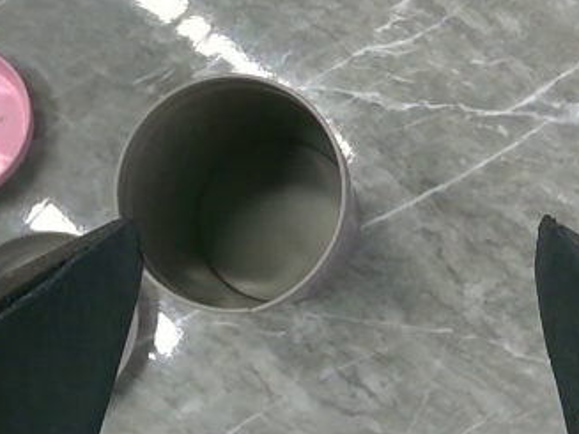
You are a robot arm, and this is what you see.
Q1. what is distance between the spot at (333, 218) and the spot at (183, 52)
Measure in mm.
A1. about 156 mm

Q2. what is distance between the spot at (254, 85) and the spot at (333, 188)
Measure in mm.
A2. about 147 mm

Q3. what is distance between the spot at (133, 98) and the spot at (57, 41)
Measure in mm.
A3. about 70 mm

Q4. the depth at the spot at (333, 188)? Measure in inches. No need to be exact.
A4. about 18 in

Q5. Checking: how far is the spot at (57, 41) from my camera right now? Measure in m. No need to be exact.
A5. about 0.49 m

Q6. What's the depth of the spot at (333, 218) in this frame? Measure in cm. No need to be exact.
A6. about 46 cm

